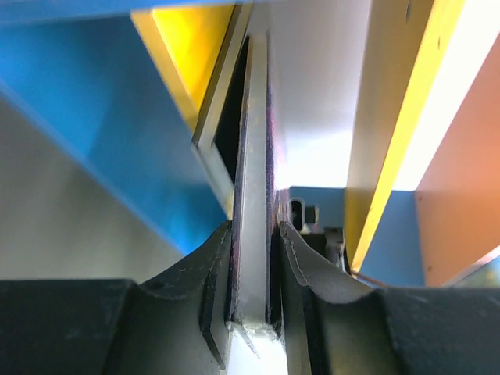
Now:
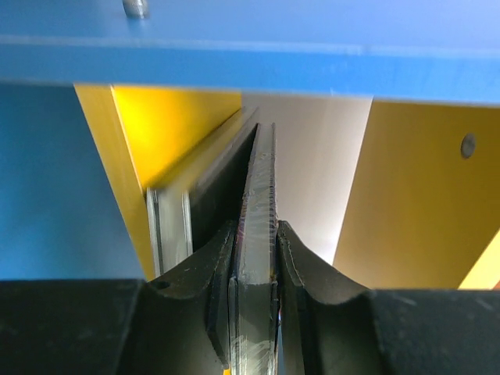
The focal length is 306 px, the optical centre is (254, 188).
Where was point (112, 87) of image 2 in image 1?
[153, 10]
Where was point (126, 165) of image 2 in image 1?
[170, 60]
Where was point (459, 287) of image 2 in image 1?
on the gripper
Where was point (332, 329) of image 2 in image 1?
on the gripper
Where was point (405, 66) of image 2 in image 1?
out of view
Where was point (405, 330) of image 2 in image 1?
on the gripper
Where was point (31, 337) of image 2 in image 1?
on the gripper
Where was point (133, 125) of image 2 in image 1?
[169, 32]
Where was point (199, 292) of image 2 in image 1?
on the gripper
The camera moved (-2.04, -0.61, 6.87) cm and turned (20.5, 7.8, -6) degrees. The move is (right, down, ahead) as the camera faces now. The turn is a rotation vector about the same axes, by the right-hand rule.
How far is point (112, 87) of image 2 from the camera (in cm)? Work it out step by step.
In image 1: (153, 10)
Lens distortion: small
Without the rotation = (153, 10) rotated by (-20.5, -7.8, 6) degrees = (134, 120)
Parallax in y = 120 - 87 = 33 px
Pixels from centre = 120 - 188 = -68 px
Depth = (focal length * move down - pixels from centre * move ahead) / parallax = (306 * (-0.61) - (-68) * 6.87) / 33 = (-186.66 - (-467.16)) / 33 = 280.5 / 33 = 8.5 cm
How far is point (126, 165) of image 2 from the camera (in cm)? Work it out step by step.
In image 1: (170, 60)
Lens distortion: small
Without the rotation = (170, 60) rotated by (-20.5, -7.8, 6) degrees = (140, 164)
Parallax in x = 140 - 126 = 14 px
Pixels from centre = 140 - 254 = -114 px
Depth = (focal length * move right - pixels from centre * move ahead) / parallax = (306 * (-2.04) - (-114) * 6.87) / 14 = (-624.24 - (-783.18)) / 14 = 158.94 / 14 = 11.4 cm
